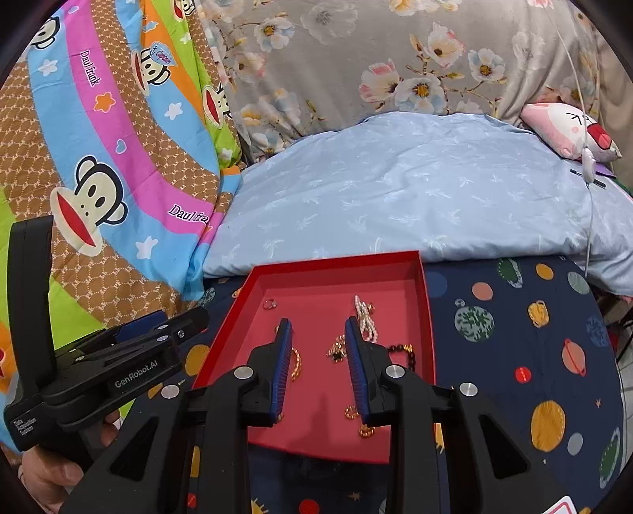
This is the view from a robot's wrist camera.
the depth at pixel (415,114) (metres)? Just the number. 0.821
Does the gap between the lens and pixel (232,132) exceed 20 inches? yes
